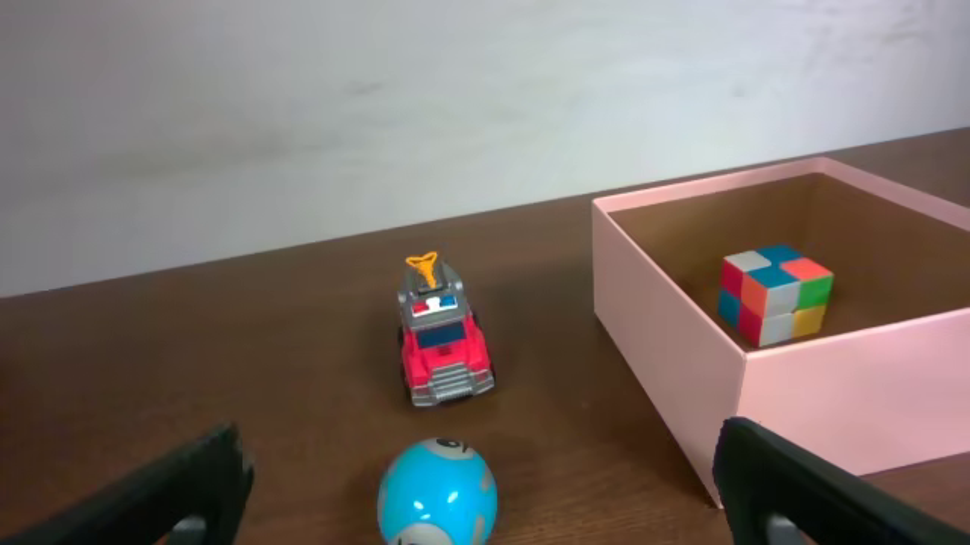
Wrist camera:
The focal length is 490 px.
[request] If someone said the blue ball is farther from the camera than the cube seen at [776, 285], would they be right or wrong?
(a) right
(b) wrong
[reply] b
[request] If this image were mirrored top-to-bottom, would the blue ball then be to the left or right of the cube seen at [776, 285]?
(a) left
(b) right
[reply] a
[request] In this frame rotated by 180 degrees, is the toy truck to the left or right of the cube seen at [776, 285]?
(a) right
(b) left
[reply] a
